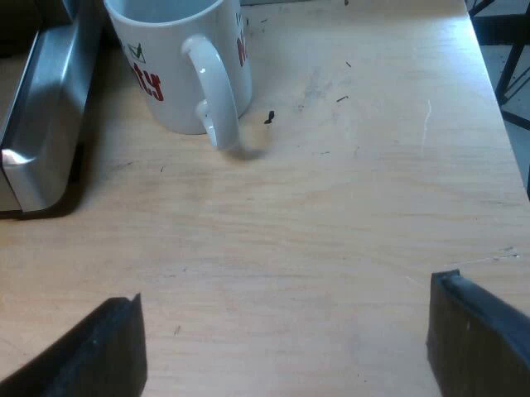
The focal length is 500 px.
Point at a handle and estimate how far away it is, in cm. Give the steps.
Pixel: (216, 111)
Edge pixels: (199, 36), (224, 150)
Span in pixels = sqrt((224 - 199)^2 + (150 - 36)^2) = 117 px
Actual span: about 7.0 cm
Distance from the camera = focal length * actual span / span in pixels = 500 * 7.0 / 117 = 29.9 cm
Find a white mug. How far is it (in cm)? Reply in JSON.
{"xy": [185, 49], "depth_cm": 29.9}
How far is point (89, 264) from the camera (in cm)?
31.8
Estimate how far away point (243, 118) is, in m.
0.375
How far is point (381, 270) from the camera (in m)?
0.299
